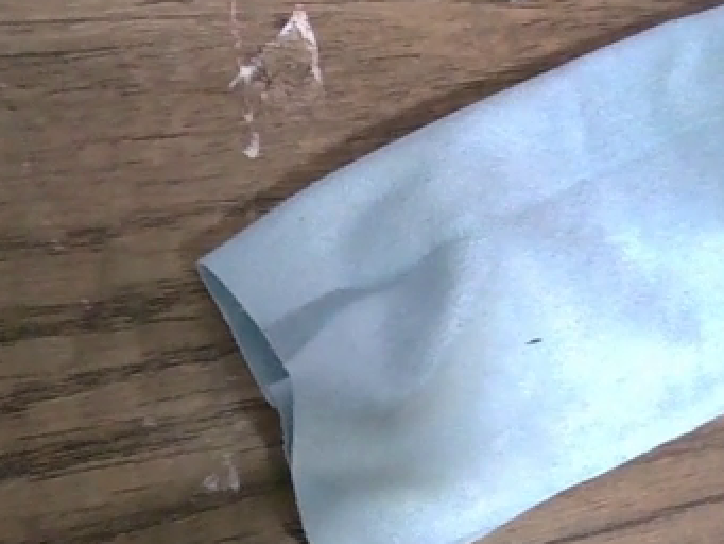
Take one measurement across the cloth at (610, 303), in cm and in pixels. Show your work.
True size: about 6.7 cm
Endpoints: (504, 91), (676, 435)
Size in pixels = sqrt((676 - 504)^2 + (435 - 91)^2) = 385 px
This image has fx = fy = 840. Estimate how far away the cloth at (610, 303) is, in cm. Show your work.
Distance from the camera = focal length * true size / size in pixels = 840 * 6.7 / 385 = 14.6 cm
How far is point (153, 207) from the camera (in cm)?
11.4
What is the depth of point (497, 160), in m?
0.13
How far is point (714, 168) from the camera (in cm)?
14.5
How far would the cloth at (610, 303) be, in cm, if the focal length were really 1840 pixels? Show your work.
Distance from the camera = focal length * true size / size in pixels = 1840 * 6.7 / 385 = 32.0 cm
